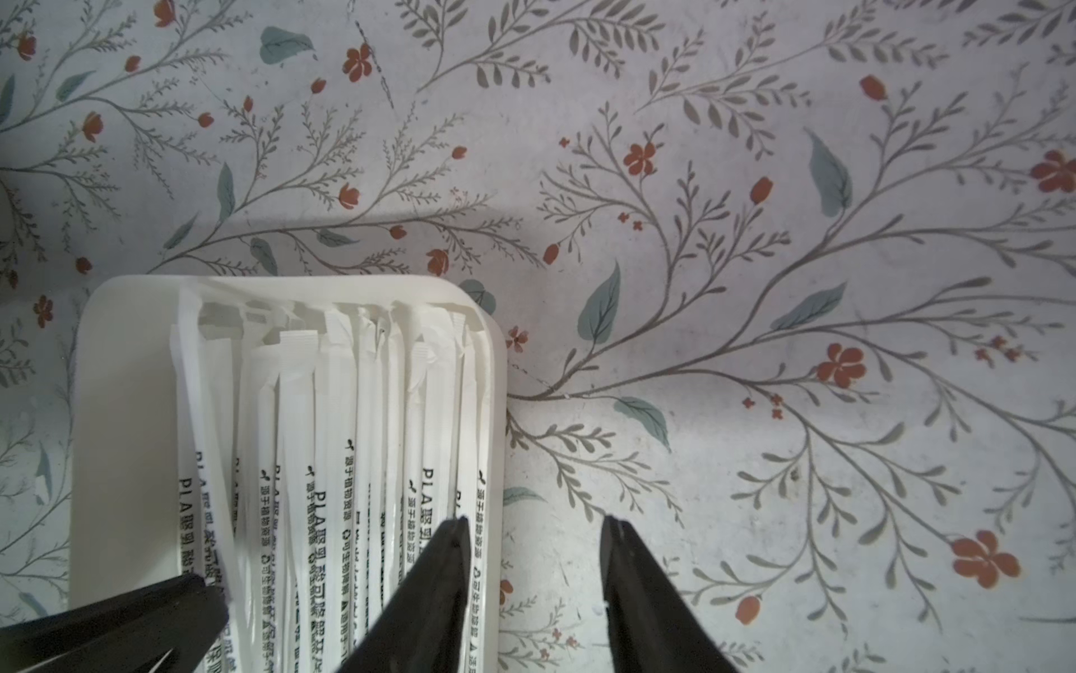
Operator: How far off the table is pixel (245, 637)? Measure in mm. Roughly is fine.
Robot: 33
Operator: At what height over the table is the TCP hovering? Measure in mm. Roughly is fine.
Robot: 68
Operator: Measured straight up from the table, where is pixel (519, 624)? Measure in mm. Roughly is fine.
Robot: 0
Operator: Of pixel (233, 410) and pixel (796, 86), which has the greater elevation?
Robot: pixel (233, 410)
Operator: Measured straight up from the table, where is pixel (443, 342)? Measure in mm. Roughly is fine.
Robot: 16
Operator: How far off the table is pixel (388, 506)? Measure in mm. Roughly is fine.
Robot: 16
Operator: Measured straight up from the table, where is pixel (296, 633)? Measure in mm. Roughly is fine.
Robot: 23
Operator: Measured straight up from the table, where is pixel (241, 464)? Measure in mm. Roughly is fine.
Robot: 29
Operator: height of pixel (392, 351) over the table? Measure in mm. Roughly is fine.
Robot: 18
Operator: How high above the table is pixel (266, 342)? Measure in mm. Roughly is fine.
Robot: 24
